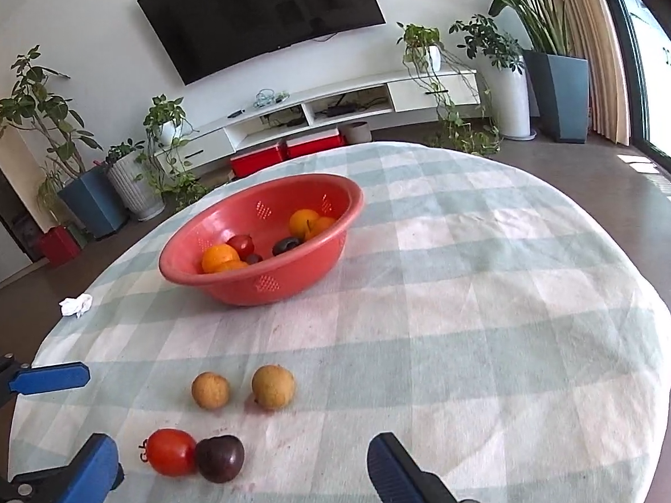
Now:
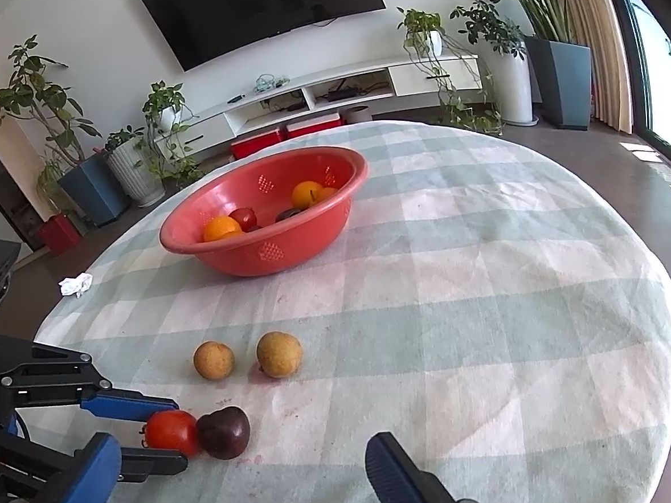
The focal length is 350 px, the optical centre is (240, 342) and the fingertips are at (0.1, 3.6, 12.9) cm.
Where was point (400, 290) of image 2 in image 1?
[392, 323]
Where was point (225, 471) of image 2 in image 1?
[221, 498]
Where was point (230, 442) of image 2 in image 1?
[225, 467]
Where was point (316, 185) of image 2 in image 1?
[313, 214]
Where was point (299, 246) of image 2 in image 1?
[295, 279]
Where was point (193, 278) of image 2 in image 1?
[191, 304]
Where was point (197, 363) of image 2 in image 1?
[195, 392]
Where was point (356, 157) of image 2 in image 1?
[353, 187]
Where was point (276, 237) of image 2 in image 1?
[272, 271]
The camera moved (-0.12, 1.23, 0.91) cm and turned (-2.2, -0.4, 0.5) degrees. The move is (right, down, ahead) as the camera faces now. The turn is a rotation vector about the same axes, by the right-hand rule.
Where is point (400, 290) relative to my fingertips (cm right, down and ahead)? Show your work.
In image 1: (392, 323)
Lens distortion: too large to triangulate
Estimated depth ≈ 21.6 cm
Right of the camera ≈ 10.8 cm
Down from the camera ≈ -3.5 cm
From the fingertips = (right, down, depth) − fingertips = (10.8, -3.5, 21.6) − (0.1, 3.6, 12.9) = (10.7, -7.1, 8.7) cm
If I closed now, would that point be between the fingertips? no
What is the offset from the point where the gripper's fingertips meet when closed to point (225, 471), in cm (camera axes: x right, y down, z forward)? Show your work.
In image 1: (221, 498)
Lens distortion: too large to triangulate
Estimated depth ≈ 18.4 cm
Right of the camera ≈ -0.8 cm
Down from the camera ≈ 7.2 cm
From the fingertips = (right, down, depth) − fingertips = (-0.8, 7.2, 18.4) − (0.1, 3.6, 12.9) = (-0.9, 3.6, 5.5) cm
If I closed now, would that point be between the fingertips? no
